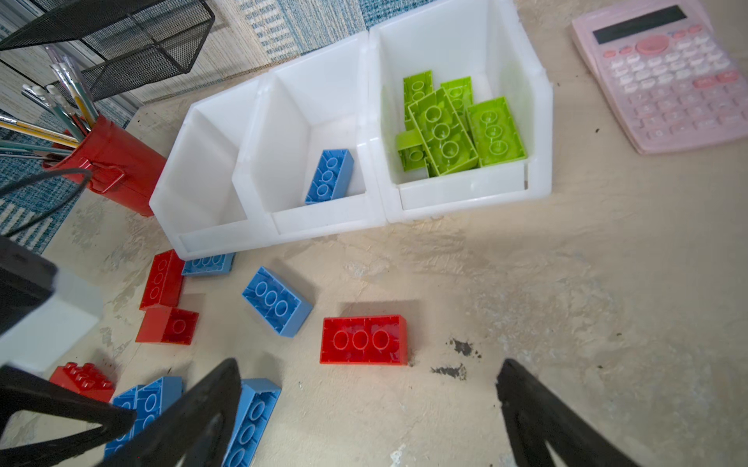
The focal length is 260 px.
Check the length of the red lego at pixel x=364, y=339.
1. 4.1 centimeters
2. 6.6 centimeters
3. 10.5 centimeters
2

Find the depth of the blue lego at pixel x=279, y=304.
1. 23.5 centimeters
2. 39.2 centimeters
1

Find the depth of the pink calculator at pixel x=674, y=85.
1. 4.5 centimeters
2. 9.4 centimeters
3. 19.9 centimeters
3

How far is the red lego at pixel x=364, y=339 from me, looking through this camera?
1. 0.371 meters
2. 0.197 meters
2

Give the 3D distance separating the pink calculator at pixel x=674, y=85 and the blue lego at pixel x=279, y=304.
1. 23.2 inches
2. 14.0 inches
2

